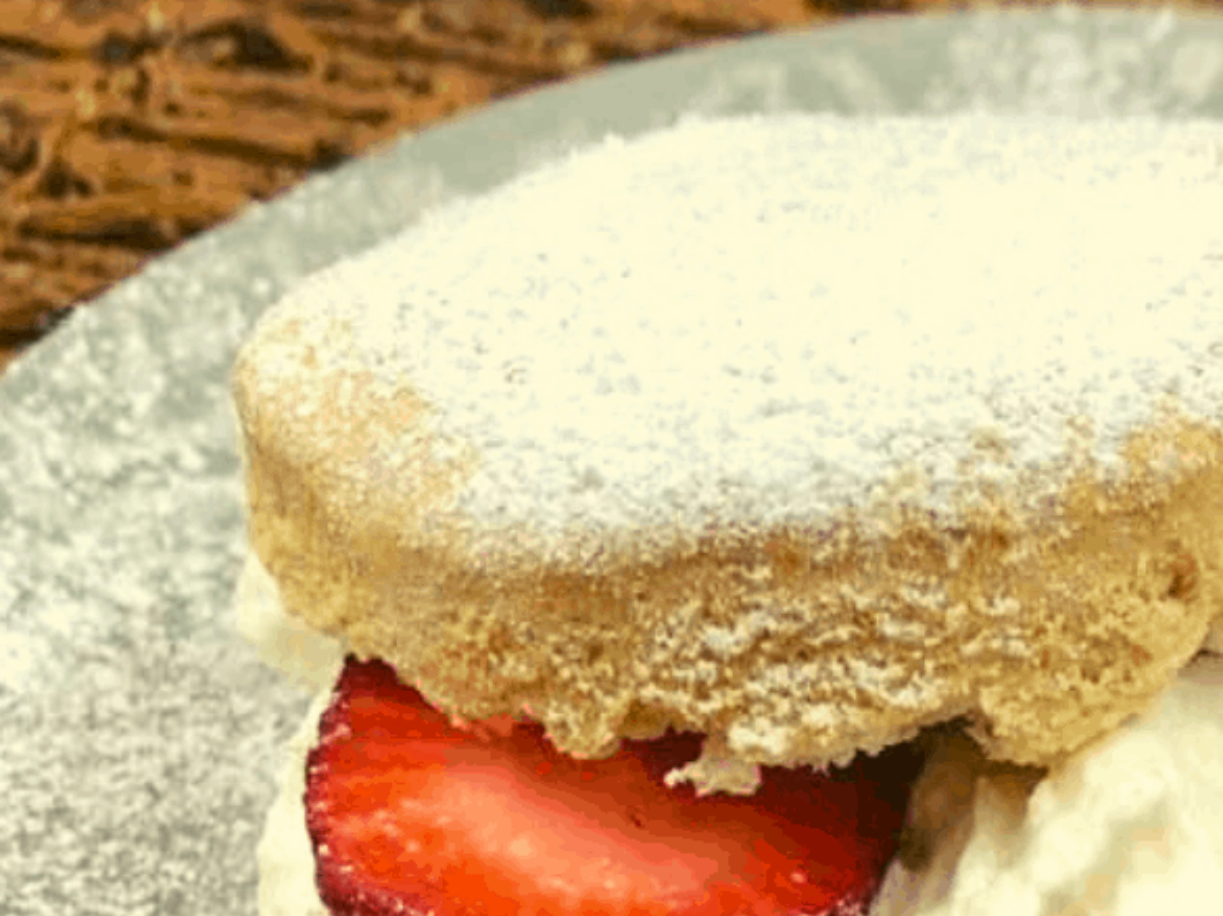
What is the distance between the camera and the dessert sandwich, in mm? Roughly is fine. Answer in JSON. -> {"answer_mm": 223}
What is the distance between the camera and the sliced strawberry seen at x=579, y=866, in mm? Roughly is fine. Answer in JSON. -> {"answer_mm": 227}
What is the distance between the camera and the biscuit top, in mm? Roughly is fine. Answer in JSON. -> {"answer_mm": 231}
